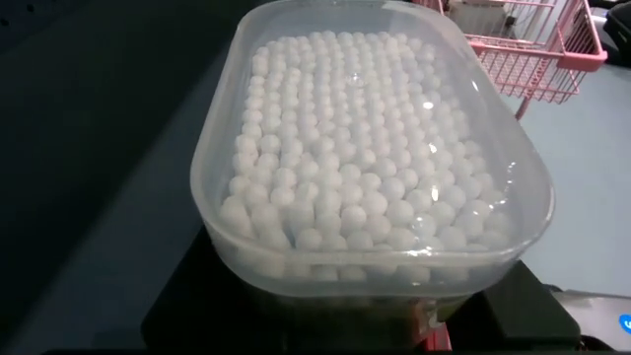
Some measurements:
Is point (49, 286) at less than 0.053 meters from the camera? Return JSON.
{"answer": false}
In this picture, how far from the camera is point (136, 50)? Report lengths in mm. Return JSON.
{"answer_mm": 243}
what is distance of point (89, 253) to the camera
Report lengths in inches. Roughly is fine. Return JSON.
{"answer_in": 6}
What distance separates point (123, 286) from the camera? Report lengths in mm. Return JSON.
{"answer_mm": 132}
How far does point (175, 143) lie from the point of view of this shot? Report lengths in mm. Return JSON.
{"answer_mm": 182}
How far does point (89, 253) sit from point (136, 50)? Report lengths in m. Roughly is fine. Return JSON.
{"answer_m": 0.17}
